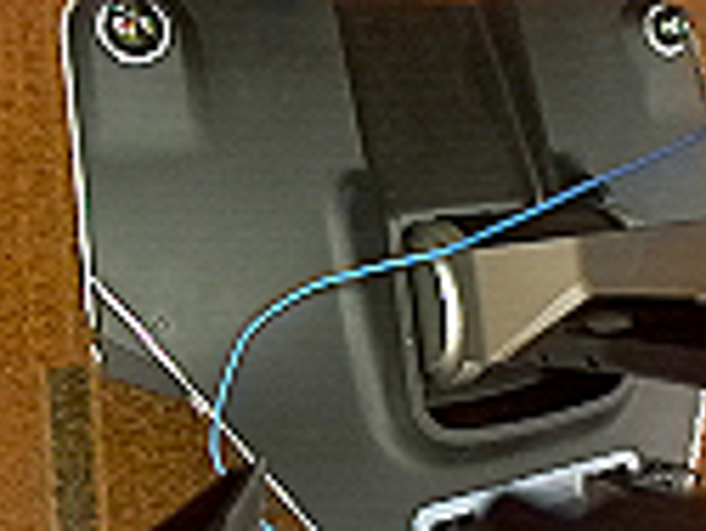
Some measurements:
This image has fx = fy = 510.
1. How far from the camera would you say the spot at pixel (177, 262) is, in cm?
About 38.6 cm
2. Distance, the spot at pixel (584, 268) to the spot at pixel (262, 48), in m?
About 0.321 m
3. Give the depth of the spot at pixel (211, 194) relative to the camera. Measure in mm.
About 403 mm
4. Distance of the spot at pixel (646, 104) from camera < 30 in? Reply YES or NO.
YES
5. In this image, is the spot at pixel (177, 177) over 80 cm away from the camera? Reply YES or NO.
NO
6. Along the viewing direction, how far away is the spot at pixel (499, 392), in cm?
About 46.3 cm
